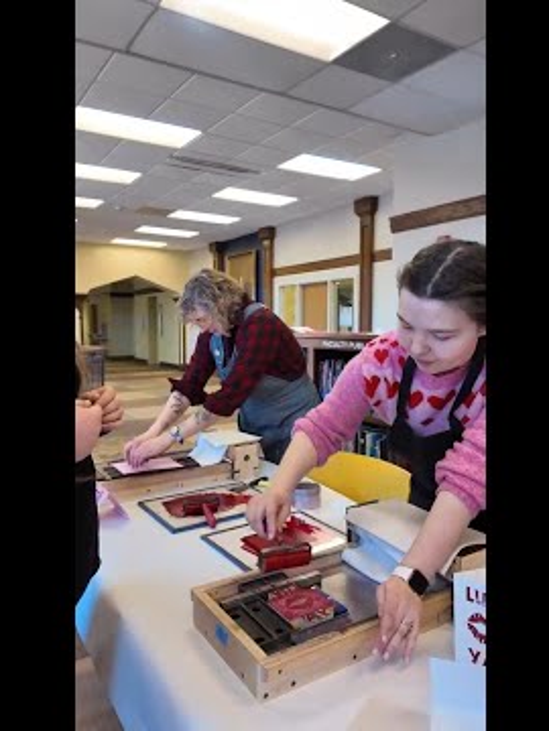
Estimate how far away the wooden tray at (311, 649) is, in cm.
77.1
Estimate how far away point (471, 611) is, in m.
0.75
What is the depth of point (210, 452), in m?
1.75
